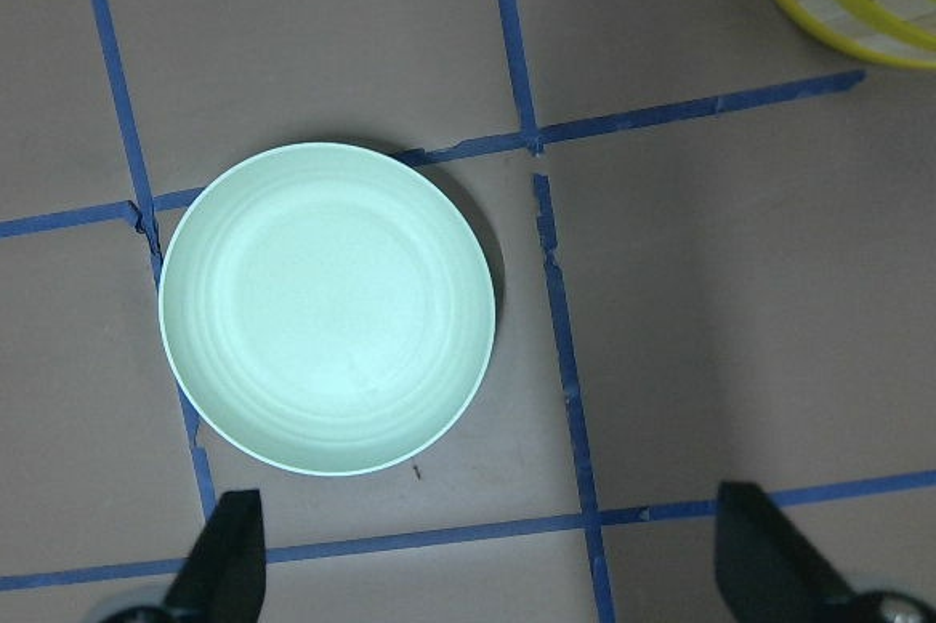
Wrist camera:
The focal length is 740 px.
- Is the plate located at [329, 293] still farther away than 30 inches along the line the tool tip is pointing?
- No
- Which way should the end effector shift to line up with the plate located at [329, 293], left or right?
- Confirmed: left.
